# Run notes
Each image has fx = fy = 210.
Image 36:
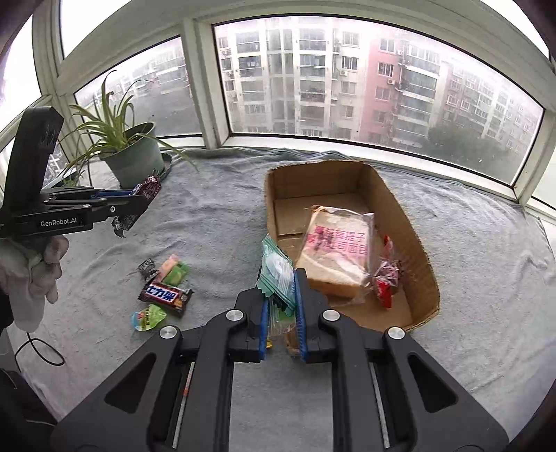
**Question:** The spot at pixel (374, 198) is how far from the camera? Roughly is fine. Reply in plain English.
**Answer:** It's 31 centimetres away.

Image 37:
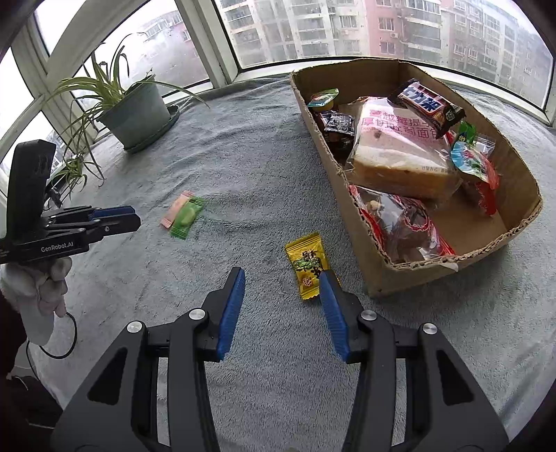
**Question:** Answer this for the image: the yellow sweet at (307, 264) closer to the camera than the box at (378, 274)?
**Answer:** no

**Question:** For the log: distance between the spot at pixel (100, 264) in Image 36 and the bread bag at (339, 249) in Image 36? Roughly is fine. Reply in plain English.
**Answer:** approx 40 centimetres

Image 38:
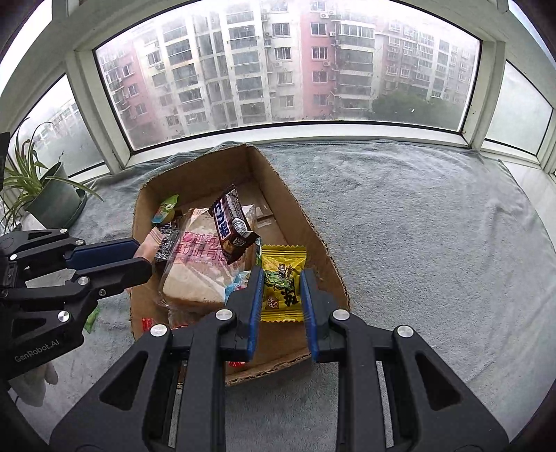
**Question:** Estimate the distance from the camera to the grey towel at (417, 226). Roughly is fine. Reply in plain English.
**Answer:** I'd say 25 centimetres.

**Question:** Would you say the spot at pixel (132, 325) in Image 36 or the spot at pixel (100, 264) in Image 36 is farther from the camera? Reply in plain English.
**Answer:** The spot at pixel (100, 264) in Image 36 is further.

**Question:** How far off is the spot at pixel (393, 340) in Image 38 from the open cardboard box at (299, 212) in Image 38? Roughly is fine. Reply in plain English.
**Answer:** roughly 15 centimetres

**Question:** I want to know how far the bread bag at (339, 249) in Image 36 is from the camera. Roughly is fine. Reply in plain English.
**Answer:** It's roughly 24 centimetres from the lens.

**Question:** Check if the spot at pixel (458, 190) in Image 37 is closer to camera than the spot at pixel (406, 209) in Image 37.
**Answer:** no

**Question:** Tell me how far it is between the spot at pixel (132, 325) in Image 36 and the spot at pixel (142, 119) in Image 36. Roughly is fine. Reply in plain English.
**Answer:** About 58 centimetres apart.

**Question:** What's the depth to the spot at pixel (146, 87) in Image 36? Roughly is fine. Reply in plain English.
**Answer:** Its depth is about 42 centimetres.

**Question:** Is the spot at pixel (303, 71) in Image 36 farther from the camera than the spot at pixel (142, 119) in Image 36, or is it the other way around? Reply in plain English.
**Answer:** The spot at pixel (142, 119) in Image 36, I'd say.

